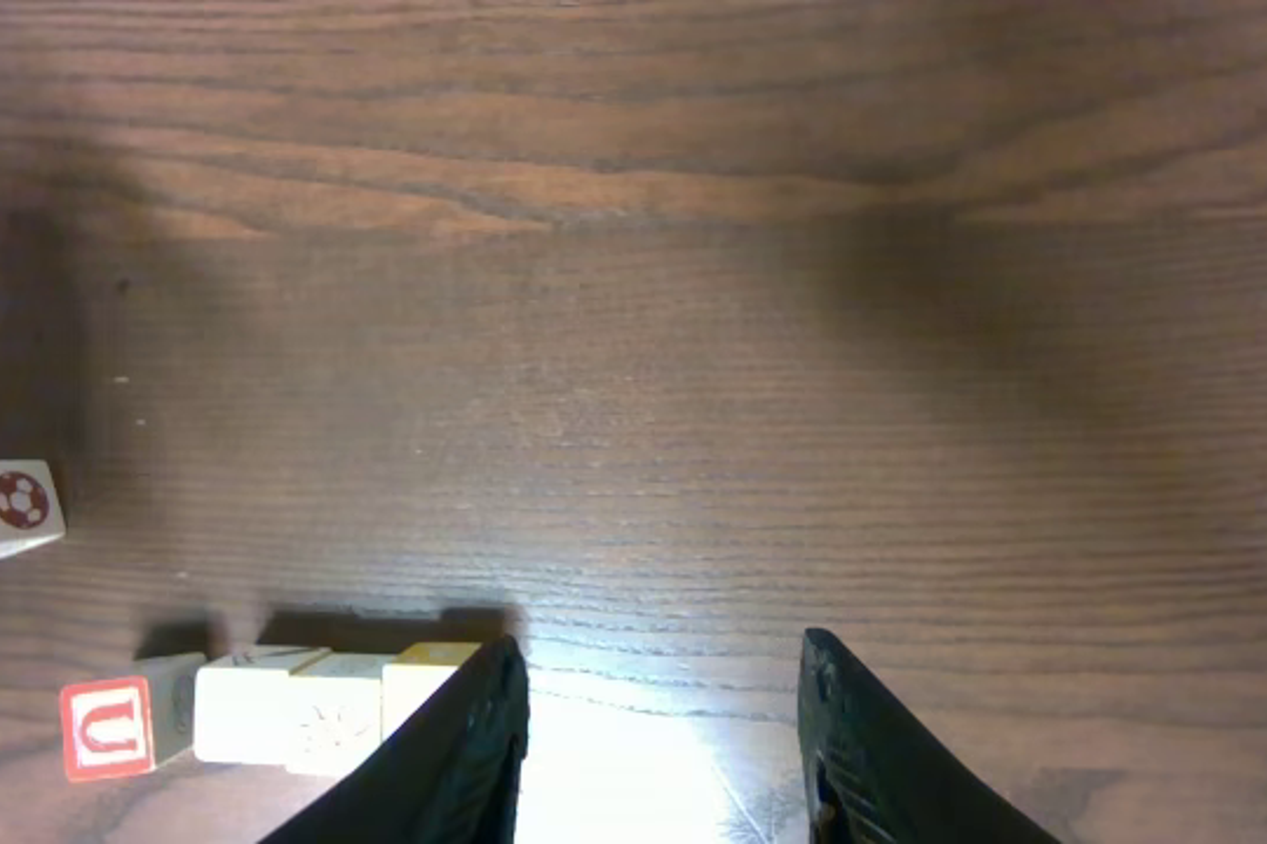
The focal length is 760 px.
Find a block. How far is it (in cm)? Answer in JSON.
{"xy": [125, 713], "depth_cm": 23.9}
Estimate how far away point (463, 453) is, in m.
0.266
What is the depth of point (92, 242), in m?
0.283
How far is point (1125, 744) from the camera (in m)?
0.243
